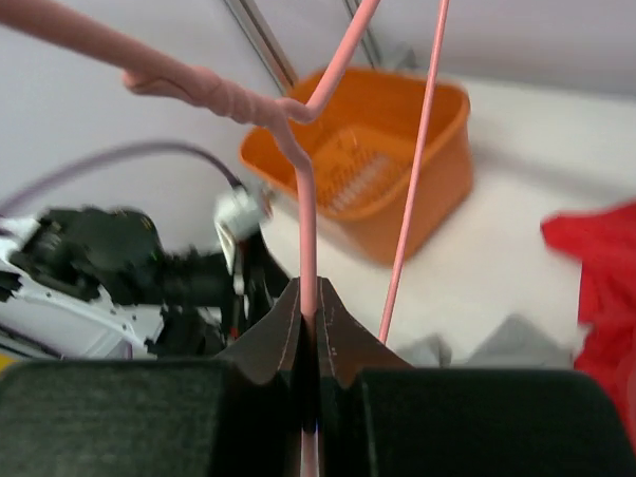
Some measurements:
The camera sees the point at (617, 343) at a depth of 44.7 cm.
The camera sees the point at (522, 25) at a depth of 71.7 cm.
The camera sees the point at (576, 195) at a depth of 59.7 cm.
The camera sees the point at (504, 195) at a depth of 65.2 cm.
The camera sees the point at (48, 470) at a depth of 2.9 cm.
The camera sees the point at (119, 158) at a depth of 76.3 cm.
